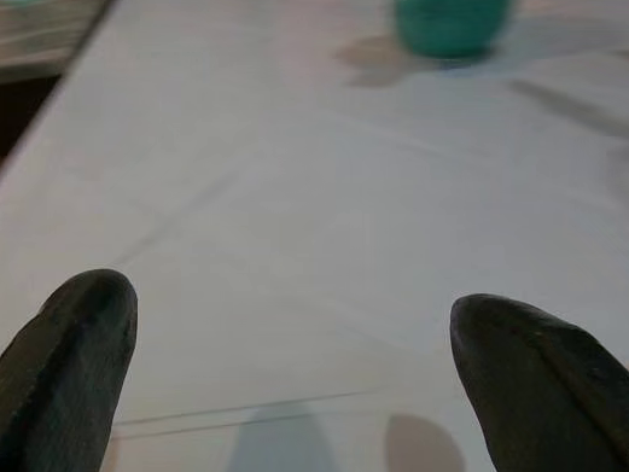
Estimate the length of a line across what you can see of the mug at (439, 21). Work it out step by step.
Real span ≈ 6.5 cm
Endpoints: (394, 21), (505, 21)
Span in pixels = 505 - 394 = 111 px
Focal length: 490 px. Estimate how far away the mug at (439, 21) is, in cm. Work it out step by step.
Distance = focal length × real span / span in pixels = 490 × 6.5 / 111 = 28.7 cm
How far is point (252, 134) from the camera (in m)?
0.252
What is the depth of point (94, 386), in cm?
7.8
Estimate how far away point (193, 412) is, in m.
0.131
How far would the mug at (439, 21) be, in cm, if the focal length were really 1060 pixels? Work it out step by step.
Distance = focal length × real span / span in pixels = 1060 × 6.5 / 111 = 62.1 cm
